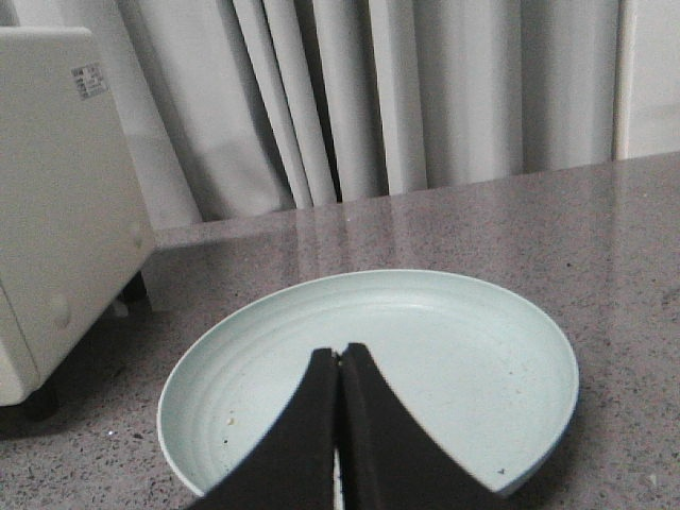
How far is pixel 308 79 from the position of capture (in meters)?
0.587

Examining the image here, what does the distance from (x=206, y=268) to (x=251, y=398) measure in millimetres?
230

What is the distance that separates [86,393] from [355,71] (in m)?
0.423

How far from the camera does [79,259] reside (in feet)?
1.081

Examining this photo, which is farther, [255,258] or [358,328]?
[255,258]

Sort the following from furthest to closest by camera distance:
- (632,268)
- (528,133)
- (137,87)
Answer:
(528,133) > (137,87) > (632,268)

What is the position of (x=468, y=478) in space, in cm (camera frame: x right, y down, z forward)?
(1.5, 2.9, 6.6)

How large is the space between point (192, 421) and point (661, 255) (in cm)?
33.7

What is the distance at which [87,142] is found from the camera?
358 mm

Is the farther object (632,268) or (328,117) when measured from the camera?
(328,117)

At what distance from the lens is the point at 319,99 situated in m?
0.608

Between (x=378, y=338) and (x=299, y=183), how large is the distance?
0.335 metres

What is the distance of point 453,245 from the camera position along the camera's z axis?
452mm

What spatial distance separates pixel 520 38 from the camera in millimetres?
582

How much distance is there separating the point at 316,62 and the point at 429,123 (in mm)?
153

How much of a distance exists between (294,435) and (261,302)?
26.5cm

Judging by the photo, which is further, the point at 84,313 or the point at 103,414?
the point at 84,313

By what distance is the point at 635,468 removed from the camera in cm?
21.4

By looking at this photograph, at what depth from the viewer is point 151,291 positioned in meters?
0.456

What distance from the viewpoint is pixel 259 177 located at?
637 millimetres

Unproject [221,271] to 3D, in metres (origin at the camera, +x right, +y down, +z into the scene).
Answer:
(-0.113, 0.025, 0.478)

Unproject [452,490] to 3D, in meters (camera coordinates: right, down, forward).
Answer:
(0.013, 0.029, 0.063)

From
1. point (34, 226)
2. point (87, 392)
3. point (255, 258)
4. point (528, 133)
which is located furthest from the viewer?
point (528, 133)
